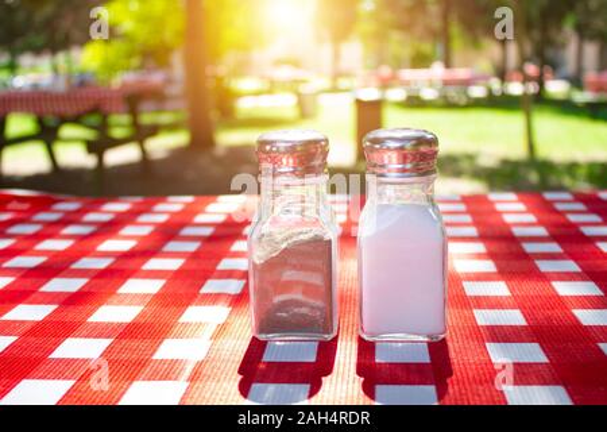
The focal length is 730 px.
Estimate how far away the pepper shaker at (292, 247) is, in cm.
35.6
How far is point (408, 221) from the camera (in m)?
0.35
